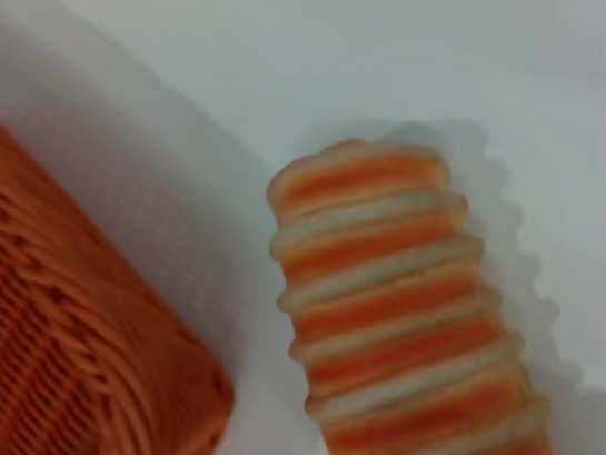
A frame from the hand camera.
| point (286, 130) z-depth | 0.237 m. |
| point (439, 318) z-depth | 0.178 m. |
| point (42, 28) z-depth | 0.307 m. |
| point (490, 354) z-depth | 0.177 m. |
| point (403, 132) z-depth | 0.215 m. |
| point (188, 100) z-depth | 0.260 m. |
